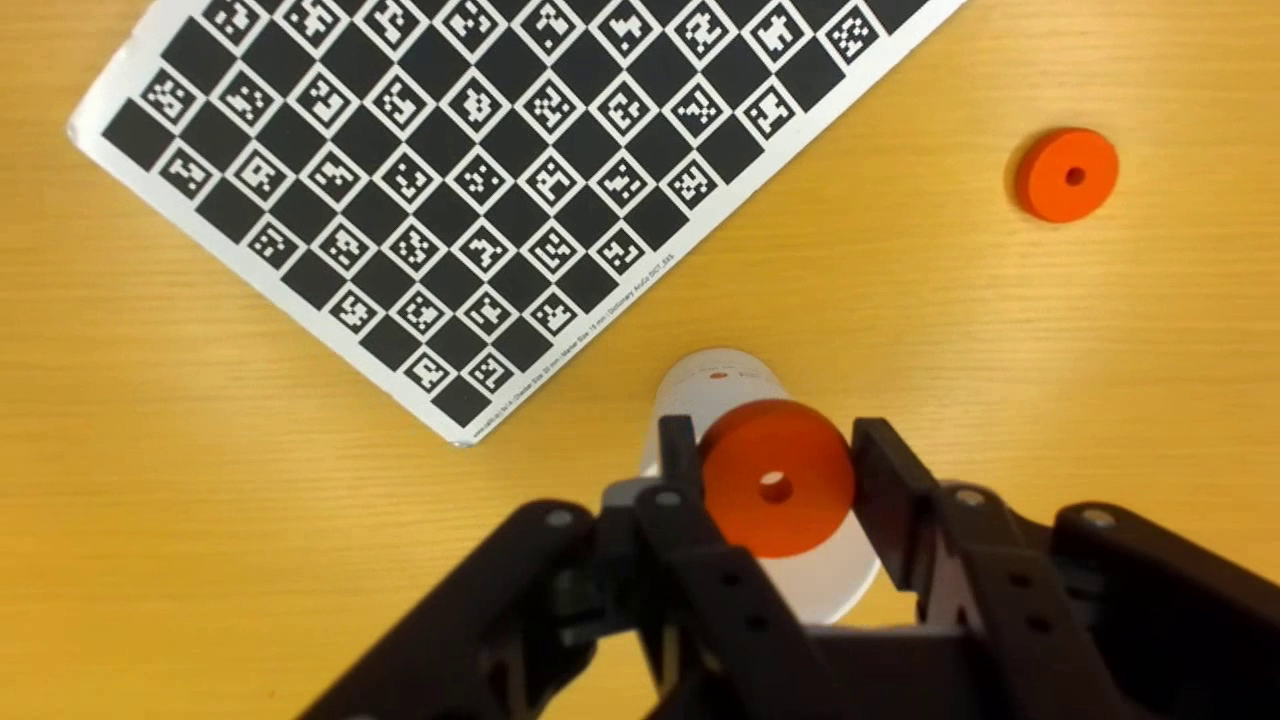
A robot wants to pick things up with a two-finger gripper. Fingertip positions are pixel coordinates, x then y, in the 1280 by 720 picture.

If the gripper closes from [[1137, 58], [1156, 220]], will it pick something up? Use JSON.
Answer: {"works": false, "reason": "misses"}

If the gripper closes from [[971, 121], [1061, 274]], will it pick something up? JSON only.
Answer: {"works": false, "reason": "slips"}

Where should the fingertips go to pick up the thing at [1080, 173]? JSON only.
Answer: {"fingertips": [[1029, 247], [1093, 101]]}

